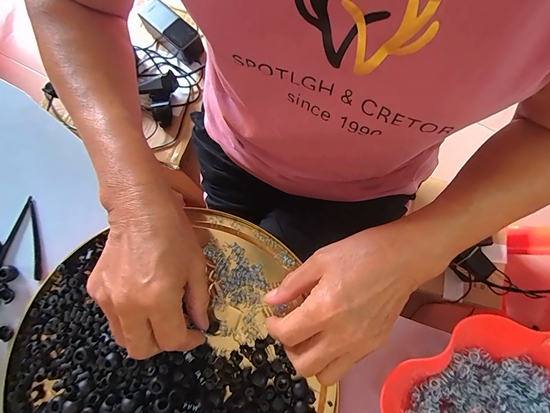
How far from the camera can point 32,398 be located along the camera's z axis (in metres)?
0.286

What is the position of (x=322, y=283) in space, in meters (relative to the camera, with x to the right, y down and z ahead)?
(0.036, 0.059, 0.230)

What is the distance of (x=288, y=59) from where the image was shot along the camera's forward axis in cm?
21.3

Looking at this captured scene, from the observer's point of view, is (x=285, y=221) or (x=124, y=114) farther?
(x=285, y=221)

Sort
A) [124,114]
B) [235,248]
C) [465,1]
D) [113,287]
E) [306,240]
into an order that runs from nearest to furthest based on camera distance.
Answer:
[465,1] < [113,287] < [124,114] < [235,248] < [306,240]

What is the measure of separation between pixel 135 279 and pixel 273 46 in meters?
0.191

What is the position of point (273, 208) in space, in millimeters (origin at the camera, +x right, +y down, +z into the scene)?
(-2, 4, 478)

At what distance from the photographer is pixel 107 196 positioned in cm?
24.7

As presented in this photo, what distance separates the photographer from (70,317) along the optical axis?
0.969 feet

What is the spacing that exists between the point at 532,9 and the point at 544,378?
277 millimetres

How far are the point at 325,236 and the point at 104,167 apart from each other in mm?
278

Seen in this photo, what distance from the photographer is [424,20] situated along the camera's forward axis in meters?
0.161

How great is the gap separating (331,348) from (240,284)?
0.113 meters

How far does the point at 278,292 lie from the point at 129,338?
12.1 centimetres

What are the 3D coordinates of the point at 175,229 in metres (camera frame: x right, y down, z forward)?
(-0.079, 0.019, 0.245)

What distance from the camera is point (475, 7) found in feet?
0.491

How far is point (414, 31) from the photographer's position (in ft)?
0.549

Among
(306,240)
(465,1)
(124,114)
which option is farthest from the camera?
(306,240)

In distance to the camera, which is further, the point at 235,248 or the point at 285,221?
the point at 285,221

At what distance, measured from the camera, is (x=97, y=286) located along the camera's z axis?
0.777 ft

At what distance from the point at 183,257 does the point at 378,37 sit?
0.667ft

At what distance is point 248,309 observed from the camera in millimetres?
299

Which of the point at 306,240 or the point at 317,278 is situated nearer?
the point at 317,278
